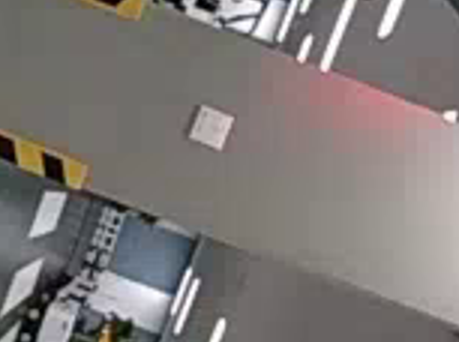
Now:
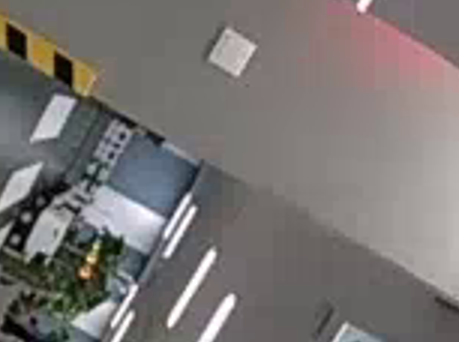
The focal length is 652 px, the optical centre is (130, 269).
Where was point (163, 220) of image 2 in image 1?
[169, 297]
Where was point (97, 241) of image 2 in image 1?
[106, 326]
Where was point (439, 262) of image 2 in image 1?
[447, 297]
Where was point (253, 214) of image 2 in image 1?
[256, 277]
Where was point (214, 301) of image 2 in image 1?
out of view
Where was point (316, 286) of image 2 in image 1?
[331, 339]
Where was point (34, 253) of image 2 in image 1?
out of view
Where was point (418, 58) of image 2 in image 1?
[387, 107]
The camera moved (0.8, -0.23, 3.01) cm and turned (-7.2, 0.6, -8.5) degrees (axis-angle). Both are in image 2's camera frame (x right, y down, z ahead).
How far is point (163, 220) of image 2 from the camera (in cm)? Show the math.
Match in image 1: (169, 297)
Lens distortion: small
Without the rotation = (169, 297) rotated by (7.2, -0.6, 8.5) degrees = (164, 220)
Shift in x = 164 - 163 = 1 px, too small to triangulate
Estimated depth ≈ 795.0 cm
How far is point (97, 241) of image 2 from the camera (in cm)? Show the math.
Match in image 1: (106, 326)
Lens distortion: small
Without the rotation = (106, 326) rotated by (7.2, -0.6, 8.5) degrees = (97, 240)
Shift in y = 240 - 241 = -1 px, too small to triangulate
Estimated depth ≈ 773.8 cm
